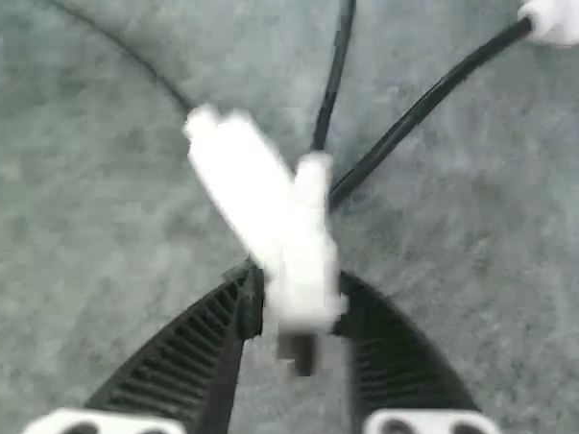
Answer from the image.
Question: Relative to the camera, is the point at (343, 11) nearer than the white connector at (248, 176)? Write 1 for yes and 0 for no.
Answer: 0

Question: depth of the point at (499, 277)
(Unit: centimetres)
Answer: about 15.7 cm

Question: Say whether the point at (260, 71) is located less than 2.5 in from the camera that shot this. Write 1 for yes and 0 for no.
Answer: 0

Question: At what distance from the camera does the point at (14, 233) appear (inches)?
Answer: about 5.5 in

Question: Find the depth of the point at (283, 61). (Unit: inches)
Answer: about 5.6 in

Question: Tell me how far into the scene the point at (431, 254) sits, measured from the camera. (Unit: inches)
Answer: about 6.0 in

